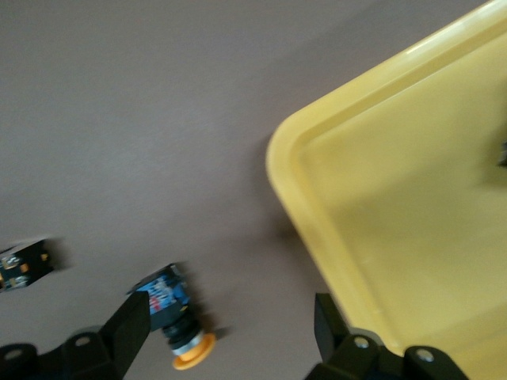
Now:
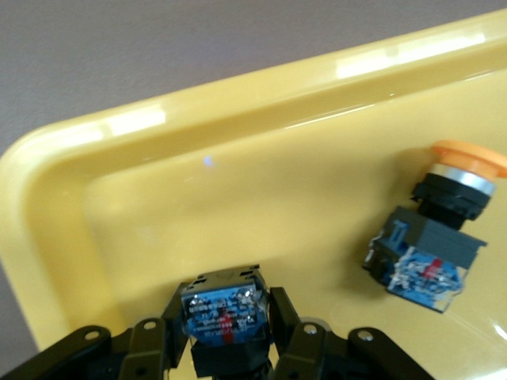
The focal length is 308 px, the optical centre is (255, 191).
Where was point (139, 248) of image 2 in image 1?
[339, 182]
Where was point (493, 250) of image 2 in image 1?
out of view
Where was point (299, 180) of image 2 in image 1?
[438, 114]
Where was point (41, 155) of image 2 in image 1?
[295, 130]
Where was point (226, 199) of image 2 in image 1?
[389, 138]
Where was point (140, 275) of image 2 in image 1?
[342, 200]
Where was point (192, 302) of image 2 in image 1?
moved
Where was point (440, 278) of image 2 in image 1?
out of view
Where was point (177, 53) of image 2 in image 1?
[340, 51]
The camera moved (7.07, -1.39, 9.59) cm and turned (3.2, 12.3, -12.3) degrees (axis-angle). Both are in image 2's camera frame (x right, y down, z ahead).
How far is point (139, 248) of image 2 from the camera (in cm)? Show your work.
In image 1: (339, 182)
Lens distortion: small
Corrected for the turn = (339, 182) rotated by (-3.2, -12.3, 12.3) degrees = (270, 210)
Parallax in x = 270 - 139 = 131 px
Pixels from centre = 270 - 255 = 15 px
Depth = (focal length * move right - pixels from centre * move ahead) / parallax = (308 * 7.07 - 15 * 9.59) / 131 = (2177.56 - 143.85) / 131 = 2033.71 / 131 = 15.5 cm
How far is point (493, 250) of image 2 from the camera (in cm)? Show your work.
In image 1: out of view, so can't triangulate
Depth ≈ 18.0 cm
